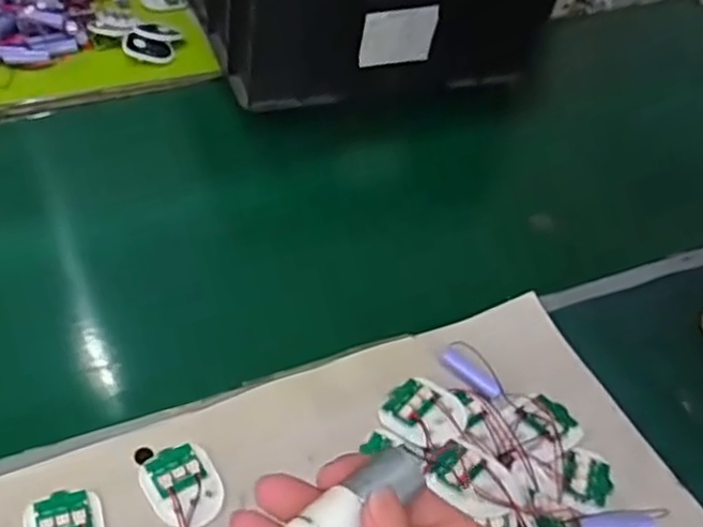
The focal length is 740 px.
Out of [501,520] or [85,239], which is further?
[85,239]

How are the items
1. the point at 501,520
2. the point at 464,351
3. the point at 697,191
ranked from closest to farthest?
the point at 501,520 → the point at 464,351 → the point at 697,191

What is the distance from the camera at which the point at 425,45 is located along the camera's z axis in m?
0.826

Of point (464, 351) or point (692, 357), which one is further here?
point (692, 357)

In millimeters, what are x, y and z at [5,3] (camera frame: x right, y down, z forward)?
(-410, -308, 832)

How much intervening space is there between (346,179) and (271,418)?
46.6cm

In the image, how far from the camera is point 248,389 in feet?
1.788

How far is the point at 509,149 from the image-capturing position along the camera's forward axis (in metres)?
1.006

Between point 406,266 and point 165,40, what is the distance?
409 millimetres

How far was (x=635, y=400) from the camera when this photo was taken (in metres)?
0.609

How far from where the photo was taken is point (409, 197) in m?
0.946

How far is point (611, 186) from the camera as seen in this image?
136.3cm

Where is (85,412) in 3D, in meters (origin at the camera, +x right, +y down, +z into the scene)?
(-0.353, 0.197, 0.924)

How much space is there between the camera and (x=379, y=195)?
37.17 inches

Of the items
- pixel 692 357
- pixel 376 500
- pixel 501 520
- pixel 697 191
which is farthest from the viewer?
pixel 697 191

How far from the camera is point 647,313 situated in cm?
66.9

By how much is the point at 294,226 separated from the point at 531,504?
0.544 m

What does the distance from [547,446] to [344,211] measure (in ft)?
1.558

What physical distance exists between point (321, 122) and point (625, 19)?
1.935 feet

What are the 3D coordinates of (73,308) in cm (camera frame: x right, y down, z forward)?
(-37.0, 5.9, 93.1)

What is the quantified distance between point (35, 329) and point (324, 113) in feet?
1.512

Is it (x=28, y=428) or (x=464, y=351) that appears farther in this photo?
(x=28, y=428)

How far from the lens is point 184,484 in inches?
18.69
